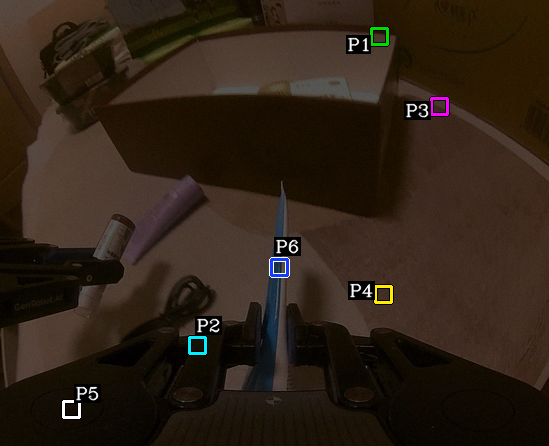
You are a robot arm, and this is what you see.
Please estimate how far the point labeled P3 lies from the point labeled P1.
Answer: Estimated: 141 millimetres.
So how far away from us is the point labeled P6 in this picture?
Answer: Maybe 131 millimetres.
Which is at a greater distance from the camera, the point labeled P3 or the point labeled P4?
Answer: The point labeled P3 is further away.
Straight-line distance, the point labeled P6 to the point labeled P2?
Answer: Roughly 60 millimetres.
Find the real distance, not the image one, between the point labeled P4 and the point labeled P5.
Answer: It's about 220 millimetres.
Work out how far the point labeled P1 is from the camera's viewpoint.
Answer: Depth: 319 millimetres.
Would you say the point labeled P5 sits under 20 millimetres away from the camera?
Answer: No.
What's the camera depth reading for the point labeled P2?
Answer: Maybe 78 millimetres.
